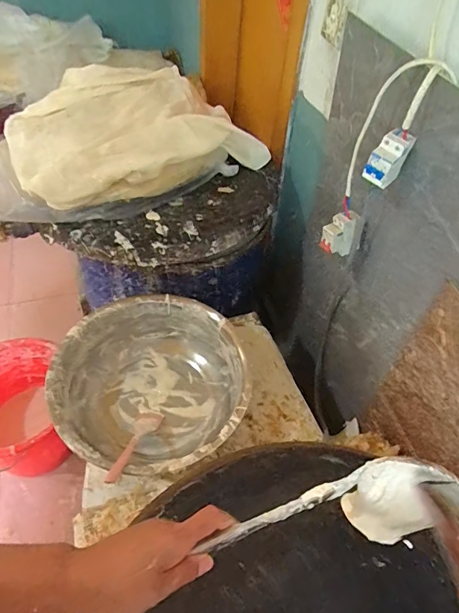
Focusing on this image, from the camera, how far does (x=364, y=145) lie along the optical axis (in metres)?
0.727

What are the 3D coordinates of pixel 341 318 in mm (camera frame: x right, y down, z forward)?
(277, 29, 1029)

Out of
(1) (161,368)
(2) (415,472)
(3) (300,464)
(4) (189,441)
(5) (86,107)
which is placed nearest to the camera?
(2) (415,472)

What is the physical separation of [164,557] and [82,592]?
6.9 cm

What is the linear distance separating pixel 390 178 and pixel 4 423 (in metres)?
1.315

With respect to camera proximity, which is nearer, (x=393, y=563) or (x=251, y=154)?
(x=393, y=563)

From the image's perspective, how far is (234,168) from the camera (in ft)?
3.524

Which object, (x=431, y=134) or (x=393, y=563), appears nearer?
(x=393, y=563)

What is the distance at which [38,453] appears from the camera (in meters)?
1.329

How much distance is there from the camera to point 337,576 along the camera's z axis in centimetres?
46.4

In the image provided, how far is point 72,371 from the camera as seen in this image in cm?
87.3

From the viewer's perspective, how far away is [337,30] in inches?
32.44

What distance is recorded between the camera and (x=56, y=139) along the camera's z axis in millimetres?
1000

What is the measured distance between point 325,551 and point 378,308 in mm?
520

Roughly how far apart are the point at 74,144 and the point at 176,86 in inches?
14.53

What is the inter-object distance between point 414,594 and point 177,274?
776 millimetres

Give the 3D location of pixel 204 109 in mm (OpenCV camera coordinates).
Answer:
(-66, -523, 1108)

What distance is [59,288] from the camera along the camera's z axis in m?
1.850

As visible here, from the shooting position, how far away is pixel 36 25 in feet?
6.521

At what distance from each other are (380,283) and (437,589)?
1.755 feet

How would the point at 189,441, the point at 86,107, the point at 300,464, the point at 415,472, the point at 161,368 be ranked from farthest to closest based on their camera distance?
the point at 86,107 → the point at 161,368 → the point at 189,441 → the point at 300,464 → the point at 415,472

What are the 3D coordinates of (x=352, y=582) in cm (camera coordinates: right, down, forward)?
(13.6, 30.5, 46.0)

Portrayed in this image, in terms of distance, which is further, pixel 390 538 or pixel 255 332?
pixel 255 332
